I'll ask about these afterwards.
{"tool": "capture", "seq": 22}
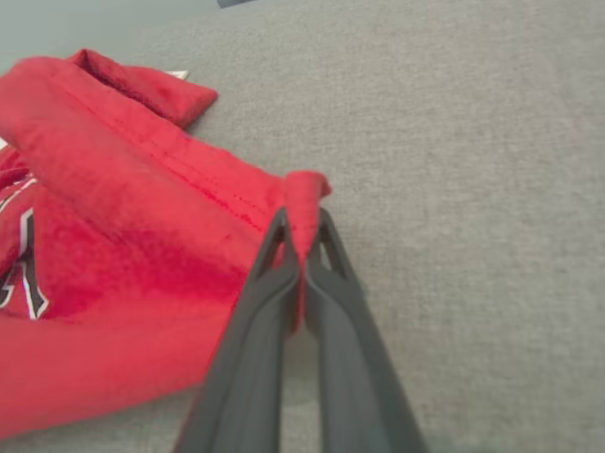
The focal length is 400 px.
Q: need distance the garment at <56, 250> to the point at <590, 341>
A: ~0.215 meters
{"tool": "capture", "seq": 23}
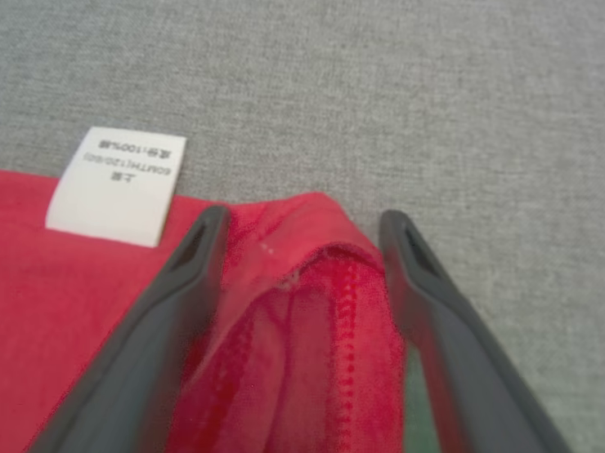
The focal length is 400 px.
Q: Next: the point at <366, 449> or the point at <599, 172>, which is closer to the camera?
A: the point at <366, 449>
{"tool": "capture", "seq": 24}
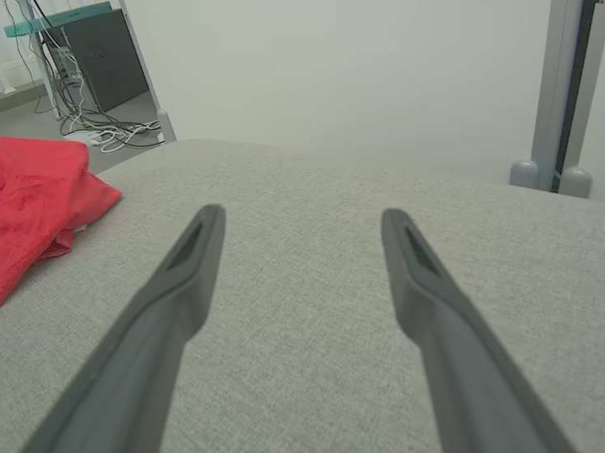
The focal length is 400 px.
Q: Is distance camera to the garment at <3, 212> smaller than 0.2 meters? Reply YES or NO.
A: NO
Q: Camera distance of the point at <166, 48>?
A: ~1.016 meters
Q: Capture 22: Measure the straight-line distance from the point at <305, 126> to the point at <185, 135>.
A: ~0.061 meters
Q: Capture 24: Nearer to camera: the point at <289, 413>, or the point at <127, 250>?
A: the point at <289, 413>
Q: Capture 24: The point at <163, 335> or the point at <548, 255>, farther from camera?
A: the point at <548, 255>
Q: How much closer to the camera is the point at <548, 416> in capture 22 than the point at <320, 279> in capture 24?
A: 0.159 meters
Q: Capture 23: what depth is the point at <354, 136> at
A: ~0.108 meters
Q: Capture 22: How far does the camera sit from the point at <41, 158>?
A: ~0.175 meters
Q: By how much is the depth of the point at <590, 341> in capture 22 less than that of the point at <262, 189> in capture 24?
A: 0.286 meters
